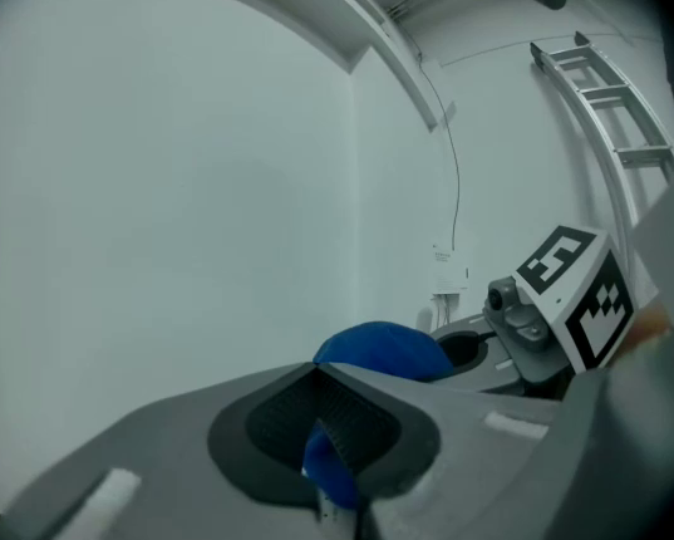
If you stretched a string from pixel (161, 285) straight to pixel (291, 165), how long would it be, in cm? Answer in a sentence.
The distance is about 33.8 centimeters.
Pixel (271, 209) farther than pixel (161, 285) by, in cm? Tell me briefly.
by 13.9 centimeters
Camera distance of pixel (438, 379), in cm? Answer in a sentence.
That's 11.4 centimeters.
